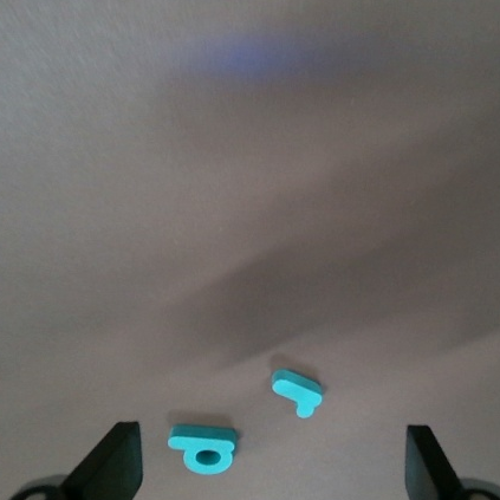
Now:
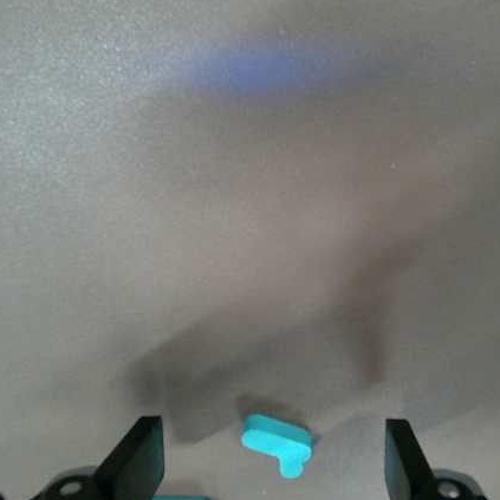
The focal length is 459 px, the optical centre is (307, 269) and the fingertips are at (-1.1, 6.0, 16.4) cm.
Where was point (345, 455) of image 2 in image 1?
[346, 403]
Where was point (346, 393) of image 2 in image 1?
[353, 356]
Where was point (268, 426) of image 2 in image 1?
[290, 378]
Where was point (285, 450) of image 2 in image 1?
[302, 397]
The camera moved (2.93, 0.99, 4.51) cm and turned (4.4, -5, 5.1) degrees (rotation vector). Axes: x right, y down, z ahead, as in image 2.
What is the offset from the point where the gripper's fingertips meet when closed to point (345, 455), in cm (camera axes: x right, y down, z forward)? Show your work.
In image 1: (346, 403)
Lens distortion: small
Corrected for the turn = (346, 403) rotated by (-4.4, 5, -5.1) degrees = (402, 438)
Shift in x = 402 - 345 = 57 px
Pixels from centre = 402 - 307 = 95 px
Depth = (focal length · move right - pixels from centre · move ahead) / shift = (459 · 2.93 - 95 · 4.51) / 57 = (1344.87 - 428.45) / 57 = 916.42 / 57 = 16.1 cm
Right of the camera = (x - centre x) · depth / focal length = (345 - 307) · 16.1 / 459 = 1.3 cm
Down from the camera = (y - centre y) · depth / focal length = (455 - 269) · 16.1 / 459 = 6.5 cm
From the fingertips = (right, down, depth) - fingertips = (1.3, 6.5, 16.1) - (-1.1, 6.0, 16.4) = (2.4, 0.5, -0.3) cm
Between the fingers? maybe
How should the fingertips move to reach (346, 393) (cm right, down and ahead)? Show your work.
In image 1: (353, 356)
Lens distortion: small
Corrected for the turn = (353, 356) rotated by (-4.4, 5, -5.1) degrees = (405, 388)
Shift in x = 405 - 346 = 59 px
Pixels from centre = 405 - 307 = 98 px
Depth = (focal length · move right - pixels from centre · move ahead) / shift = (459 · 2.93 - 98 · 4.51) / 59 = (1344.87 - 441.98) / 59 = 902.89 / 59 = 15.3 cm
Right of the camera = (x - centre x) · depth / focal length = (346 - 307) · 15.3 / 459 = 1.3 cm
Down from the camera = (y - centre y) · depth / focal length = (393 - 269) · 15.3 / 459 = 4.1 cm
From the fingertips = (right, down, depth) - fingertips = (1.3, 4.1, 15.3) - (-1.1, 6.0, 16.4) = (2.4, -1.9, -1.1) cm
Between the fingers? no
